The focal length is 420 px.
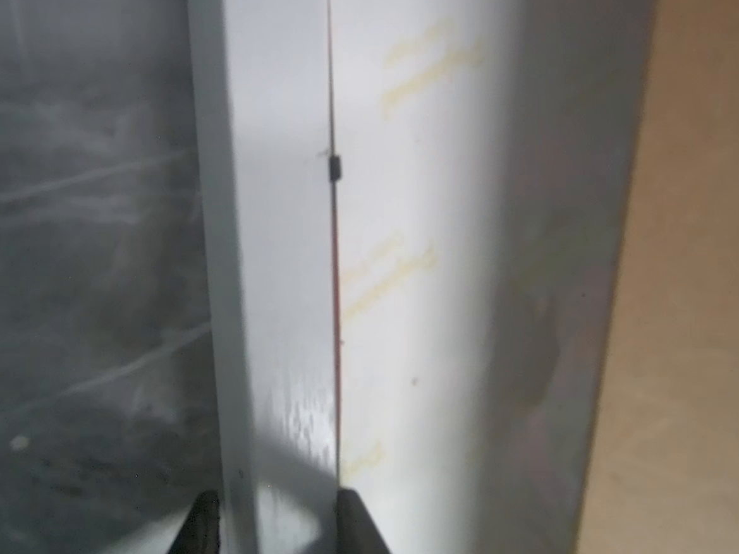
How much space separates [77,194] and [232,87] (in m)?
0.036

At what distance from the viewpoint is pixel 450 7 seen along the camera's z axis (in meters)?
0.099

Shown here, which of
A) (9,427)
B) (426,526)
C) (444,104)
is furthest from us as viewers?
(426,526)

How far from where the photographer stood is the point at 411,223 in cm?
10.4

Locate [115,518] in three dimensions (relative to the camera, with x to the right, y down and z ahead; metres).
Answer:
(-0.057, 0.051, 0.085)

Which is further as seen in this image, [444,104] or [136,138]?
[444,104]

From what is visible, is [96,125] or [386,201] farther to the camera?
[386,201]

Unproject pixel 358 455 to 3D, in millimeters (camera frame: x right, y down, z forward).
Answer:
(-4, 45, 115)

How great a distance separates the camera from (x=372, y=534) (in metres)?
0.080

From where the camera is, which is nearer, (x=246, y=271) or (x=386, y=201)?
(x=246, y=271)

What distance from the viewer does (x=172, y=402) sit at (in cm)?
8.9

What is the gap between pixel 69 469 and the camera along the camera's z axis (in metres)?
0.078

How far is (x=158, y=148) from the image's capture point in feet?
0.259

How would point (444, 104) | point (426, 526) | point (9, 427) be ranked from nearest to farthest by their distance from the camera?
point (9, 427)
point (444, 104)
point (426, 526)

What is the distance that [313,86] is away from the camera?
0.076 metres

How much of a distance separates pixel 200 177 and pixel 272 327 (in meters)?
0.034

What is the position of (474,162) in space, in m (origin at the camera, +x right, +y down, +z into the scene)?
(0.024, -0.026, 0.109)

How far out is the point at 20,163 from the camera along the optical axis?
0.216 feet

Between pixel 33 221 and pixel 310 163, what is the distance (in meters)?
0.053

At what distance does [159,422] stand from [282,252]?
48 millimetres

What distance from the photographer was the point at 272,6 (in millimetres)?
70

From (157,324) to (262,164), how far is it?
0.040 m

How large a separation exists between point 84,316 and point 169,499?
0.045 meters
